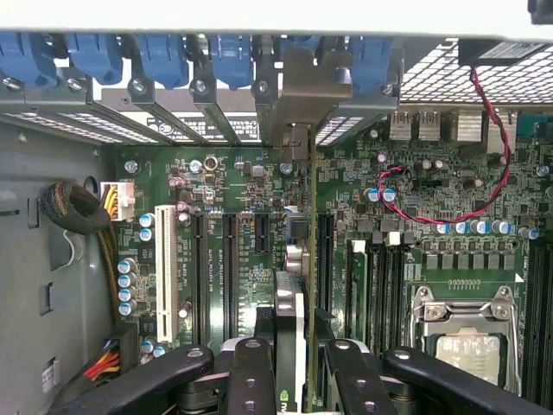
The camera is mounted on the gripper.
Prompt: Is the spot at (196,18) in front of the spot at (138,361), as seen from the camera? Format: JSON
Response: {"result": true}

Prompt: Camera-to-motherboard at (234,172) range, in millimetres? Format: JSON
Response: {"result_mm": 220}

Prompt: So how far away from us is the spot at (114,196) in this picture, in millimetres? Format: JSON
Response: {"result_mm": 195}

